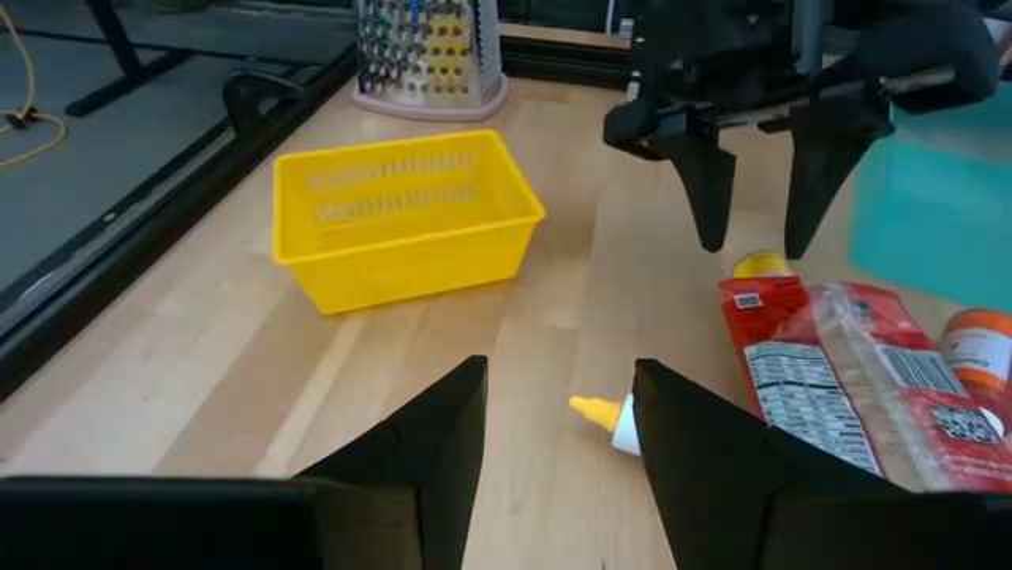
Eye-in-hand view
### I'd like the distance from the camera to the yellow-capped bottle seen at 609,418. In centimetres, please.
24.4 cm

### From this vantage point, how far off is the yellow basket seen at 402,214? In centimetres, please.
38.0 cm

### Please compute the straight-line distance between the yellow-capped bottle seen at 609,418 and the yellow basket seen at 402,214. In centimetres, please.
22.0 cm

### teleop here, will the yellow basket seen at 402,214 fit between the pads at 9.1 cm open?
no

